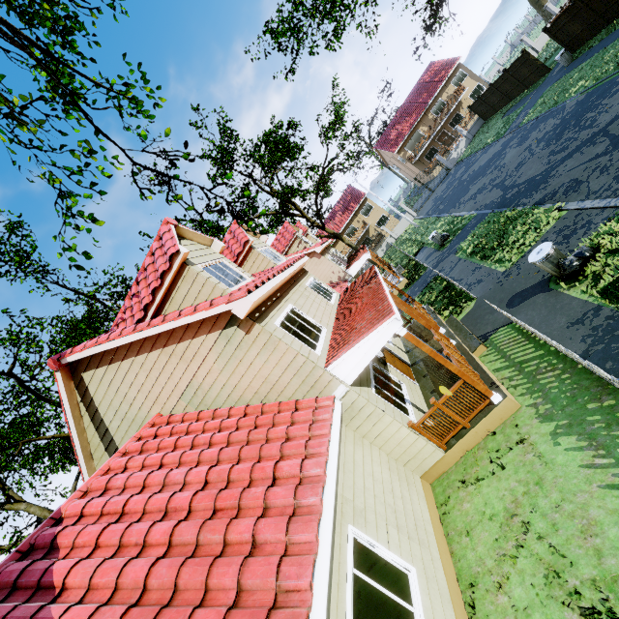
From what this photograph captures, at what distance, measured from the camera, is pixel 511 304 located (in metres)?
9.55

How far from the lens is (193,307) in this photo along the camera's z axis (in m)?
7.11

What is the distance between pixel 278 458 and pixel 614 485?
5170 millimetres

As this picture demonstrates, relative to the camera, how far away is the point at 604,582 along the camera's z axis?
3.99m

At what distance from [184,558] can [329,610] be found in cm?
197

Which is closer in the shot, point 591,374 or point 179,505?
point 179,505

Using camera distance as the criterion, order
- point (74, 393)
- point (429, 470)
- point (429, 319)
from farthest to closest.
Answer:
1. point (429, 319)
2. point (74, 393)
3. point (429, 470)

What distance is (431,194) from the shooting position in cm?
3659

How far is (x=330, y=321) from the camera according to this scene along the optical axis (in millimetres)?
10453

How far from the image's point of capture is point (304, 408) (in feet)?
23.2

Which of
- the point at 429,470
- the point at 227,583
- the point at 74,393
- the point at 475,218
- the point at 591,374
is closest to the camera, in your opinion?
the point at 227,583

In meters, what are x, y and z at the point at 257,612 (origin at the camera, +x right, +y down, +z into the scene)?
(-0.55, 3.22, 3.29)

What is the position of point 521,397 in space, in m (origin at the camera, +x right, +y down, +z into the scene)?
(4.77, 1.99, 6.96)

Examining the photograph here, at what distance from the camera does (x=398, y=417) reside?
750 cm

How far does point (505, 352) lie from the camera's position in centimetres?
839

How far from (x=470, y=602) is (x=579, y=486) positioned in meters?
2.66

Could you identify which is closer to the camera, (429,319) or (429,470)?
(429,470)

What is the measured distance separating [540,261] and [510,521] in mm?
6160

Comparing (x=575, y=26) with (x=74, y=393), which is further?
(x=575, y=26)

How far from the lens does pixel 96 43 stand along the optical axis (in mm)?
12172

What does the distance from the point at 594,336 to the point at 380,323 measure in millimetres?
4354

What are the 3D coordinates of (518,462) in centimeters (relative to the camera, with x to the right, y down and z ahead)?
(408, 298, 602)

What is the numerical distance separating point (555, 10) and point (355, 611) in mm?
48773
